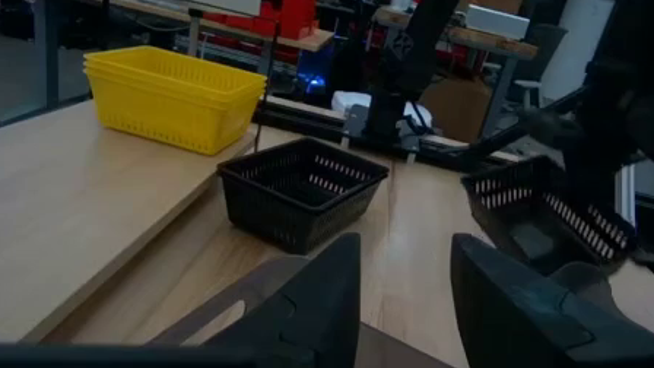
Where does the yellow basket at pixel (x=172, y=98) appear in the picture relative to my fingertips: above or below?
Above.

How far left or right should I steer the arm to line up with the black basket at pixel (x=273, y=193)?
Left by 9.4 centimetres.

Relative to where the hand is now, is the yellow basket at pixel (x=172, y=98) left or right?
Left.

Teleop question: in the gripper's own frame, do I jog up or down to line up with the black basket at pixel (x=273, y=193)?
Down.

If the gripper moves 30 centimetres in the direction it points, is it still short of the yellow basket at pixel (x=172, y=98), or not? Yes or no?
Yes.

